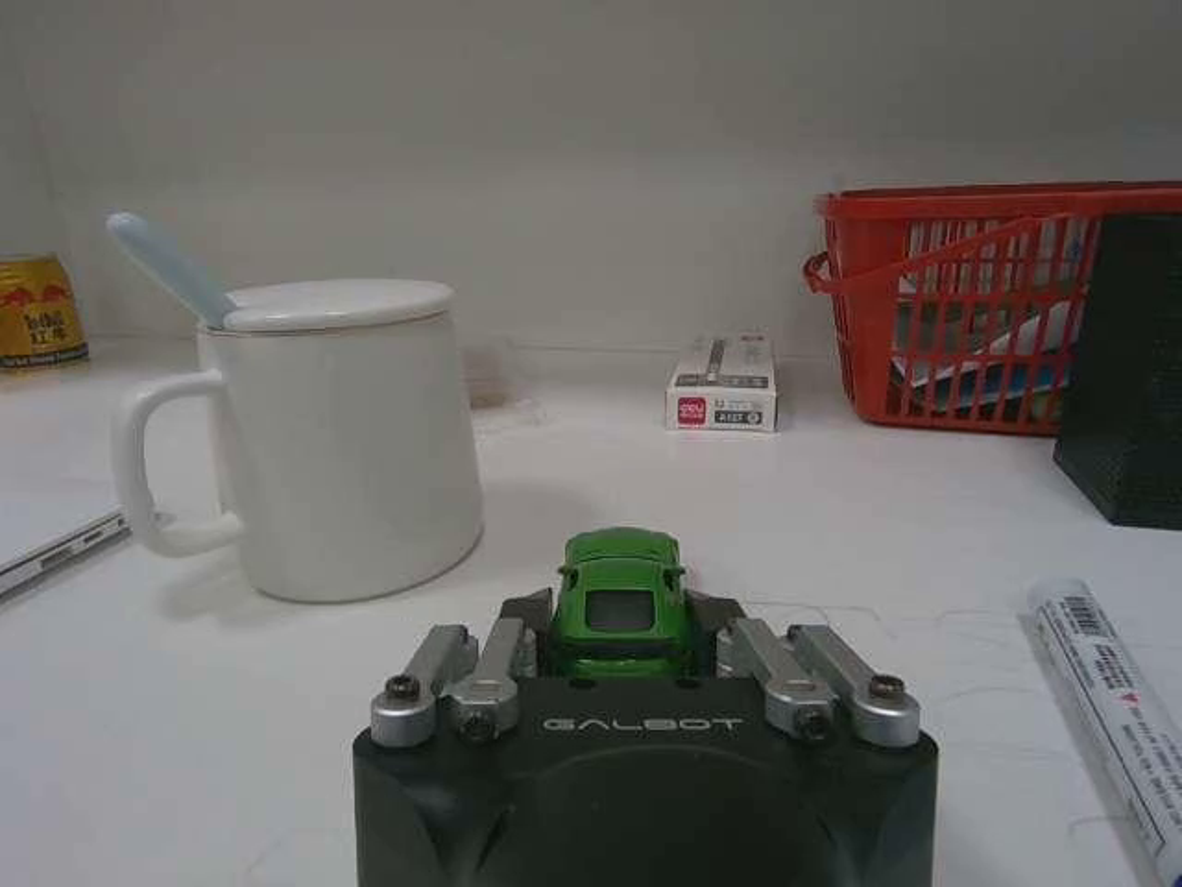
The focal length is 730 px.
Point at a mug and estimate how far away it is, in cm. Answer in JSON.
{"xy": [316, 435], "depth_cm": 22.0}
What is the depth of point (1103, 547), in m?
0.26
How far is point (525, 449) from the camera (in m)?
0.37
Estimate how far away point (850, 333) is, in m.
0.38
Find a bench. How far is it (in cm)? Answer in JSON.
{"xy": [224, 741], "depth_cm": 18.3}
